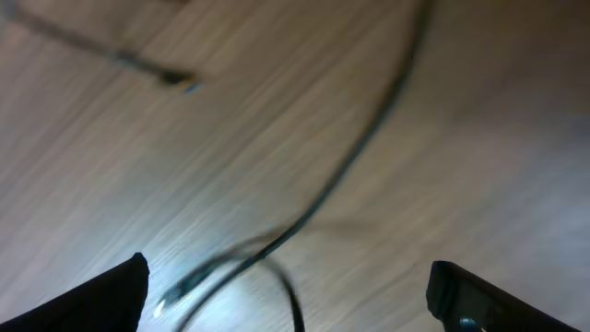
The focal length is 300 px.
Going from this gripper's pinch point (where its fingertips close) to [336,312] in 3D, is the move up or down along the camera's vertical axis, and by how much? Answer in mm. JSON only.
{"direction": "down", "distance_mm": 73}

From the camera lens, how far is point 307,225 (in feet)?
0.727

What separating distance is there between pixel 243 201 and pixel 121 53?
0.163m

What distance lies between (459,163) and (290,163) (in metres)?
0.116

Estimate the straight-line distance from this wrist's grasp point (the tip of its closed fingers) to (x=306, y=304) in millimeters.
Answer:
147

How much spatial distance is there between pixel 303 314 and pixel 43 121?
0.281 meters

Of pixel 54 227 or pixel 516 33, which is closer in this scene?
pixel 516 33

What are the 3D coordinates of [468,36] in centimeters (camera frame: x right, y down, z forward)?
(11.7, -8.6, 19.6)

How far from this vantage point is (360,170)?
0.698 ft

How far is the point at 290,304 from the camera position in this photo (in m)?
0.226

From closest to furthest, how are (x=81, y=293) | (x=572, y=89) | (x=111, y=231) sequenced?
(x=81, y=293) → (x=572, y=89) → (x=111, y=231)

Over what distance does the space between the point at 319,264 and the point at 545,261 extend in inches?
5.81

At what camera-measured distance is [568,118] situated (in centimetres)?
18.7

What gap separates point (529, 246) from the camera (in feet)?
0.635

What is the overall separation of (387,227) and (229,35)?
0.185 metres

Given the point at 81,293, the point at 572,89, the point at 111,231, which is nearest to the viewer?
the point at 81,293

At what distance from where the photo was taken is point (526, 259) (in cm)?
19.4

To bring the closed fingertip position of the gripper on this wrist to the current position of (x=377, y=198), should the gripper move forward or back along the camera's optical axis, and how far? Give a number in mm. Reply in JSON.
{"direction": "forward", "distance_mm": 116}

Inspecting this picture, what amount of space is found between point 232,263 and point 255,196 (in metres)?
0.056

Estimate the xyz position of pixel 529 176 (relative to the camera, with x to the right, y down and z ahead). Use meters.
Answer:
(0.155, 0.007, 0.192)

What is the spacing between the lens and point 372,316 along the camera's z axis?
214mm

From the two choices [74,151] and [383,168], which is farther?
[74,151]

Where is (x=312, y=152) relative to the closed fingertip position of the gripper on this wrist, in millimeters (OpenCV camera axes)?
(16, -44, 124)

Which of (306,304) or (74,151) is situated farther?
(74,151)

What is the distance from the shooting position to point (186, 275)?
243mm

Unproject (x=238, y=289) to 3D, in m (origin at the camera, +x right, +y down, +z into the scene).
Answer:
(-0.042, 0.097, 0.234)

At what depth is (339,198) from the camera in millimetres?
217
